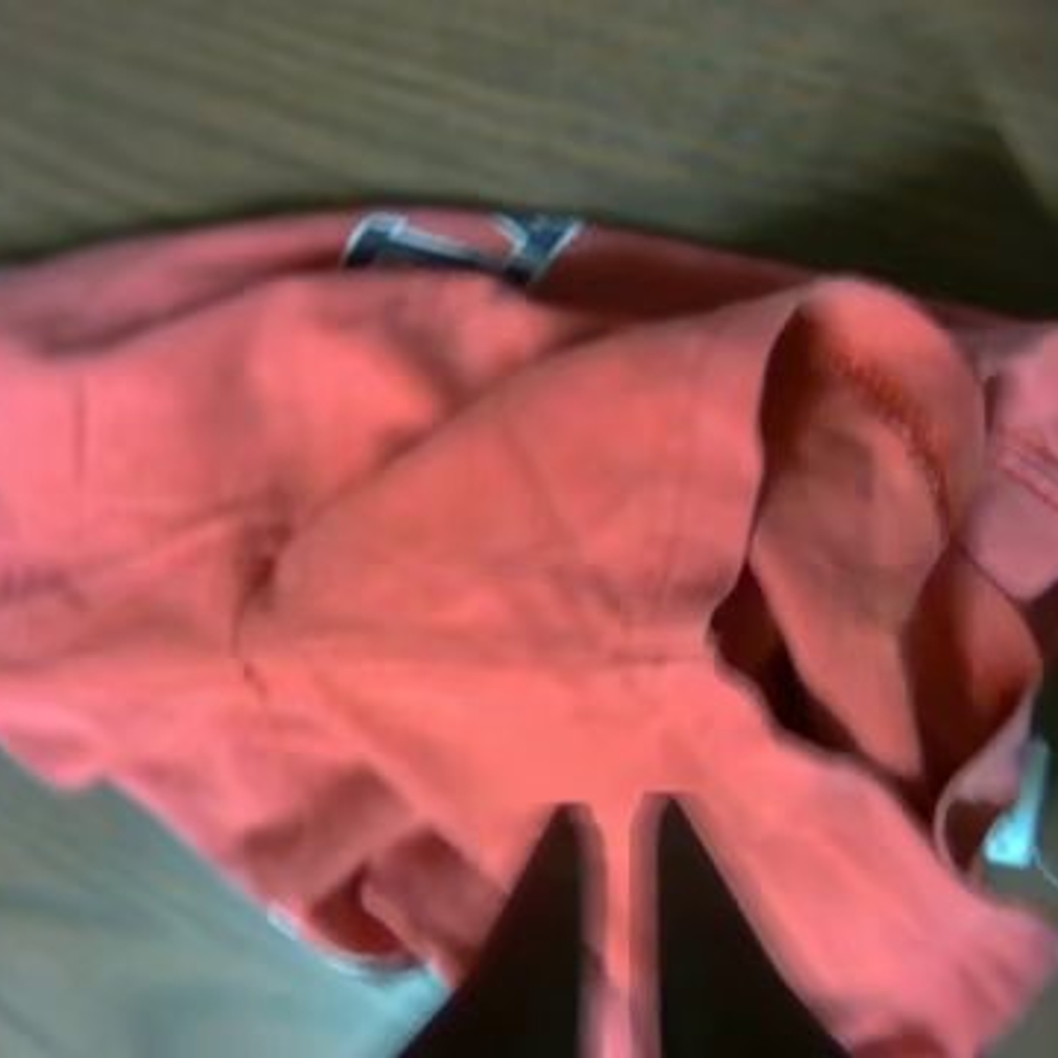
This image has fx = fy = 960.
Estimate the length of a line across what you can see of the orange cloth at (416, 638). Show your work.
Actual size ~ 19.8 cm
Edge pixels: (346, 948), (508, 234)
Size in the image = sqrt((508 - 346)**2 + (948 - 234)**2) = 732 px
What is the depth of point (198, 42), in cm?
24.1
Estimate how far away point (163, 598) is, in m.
0.258
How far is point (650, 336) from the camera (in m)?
0.197
